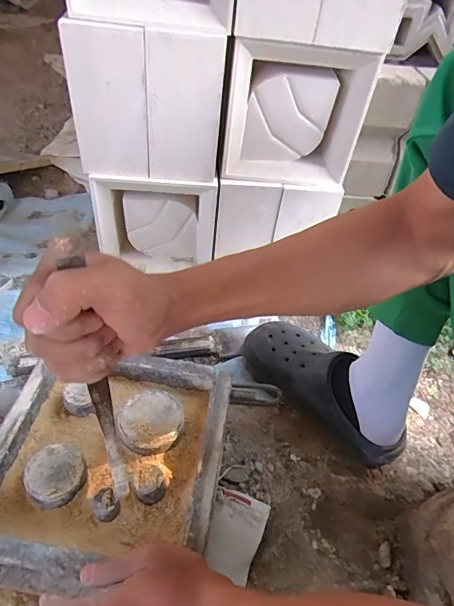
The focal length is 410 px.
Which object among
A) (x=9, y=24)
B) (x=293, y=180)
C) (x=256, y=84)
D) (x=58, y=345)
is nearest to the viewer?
(x=58, y=345)

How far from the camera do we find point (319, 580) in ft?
1.55

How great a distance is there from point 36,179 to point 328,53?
0.71 meters

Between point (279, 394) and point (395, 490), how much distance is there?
20.6cm

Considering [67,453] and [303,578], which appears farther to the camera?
[303,578]

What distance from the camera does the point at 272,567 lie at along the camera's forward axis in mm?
480

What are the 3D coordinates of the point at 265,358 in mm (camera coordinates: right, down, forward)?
(58, 84, 619)

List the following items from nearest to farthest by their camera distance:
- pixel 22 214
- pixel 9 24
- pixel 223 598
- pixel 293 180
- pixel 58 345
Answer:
pixel 58 345 < pixel 223 598 < pixel 293 180 < pixel 22 214 < pixel 9 24

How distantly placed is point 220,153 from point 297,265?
14.92 inches

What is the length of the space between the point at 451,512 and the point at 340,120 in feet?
1.77

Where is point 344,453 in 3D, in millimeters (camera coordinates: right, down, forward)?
(170, 218, 591)

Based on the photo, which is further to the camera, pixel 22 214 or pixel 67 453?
pixel 22 214

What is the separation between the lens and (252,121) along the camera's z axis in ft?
2.04

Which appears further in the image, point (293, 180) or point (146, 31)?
point (293, 180)

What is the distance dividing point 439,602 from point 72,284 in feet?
1.59

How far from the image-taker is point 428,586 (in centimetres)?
43.6

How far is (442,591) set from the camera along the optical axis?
42.3 cm

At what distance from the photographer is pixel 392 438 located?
53.9 centimetres

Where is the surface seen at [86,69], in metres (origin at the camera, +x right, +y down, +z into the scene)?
(-0.178, -0.295, 0.516)

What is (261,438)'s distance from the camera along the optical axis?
59.2 cm

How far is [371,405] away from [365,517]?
0.14 m

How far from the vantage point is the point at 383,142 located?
27.76 inches

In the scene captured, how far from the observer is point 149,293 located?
0.24 metres
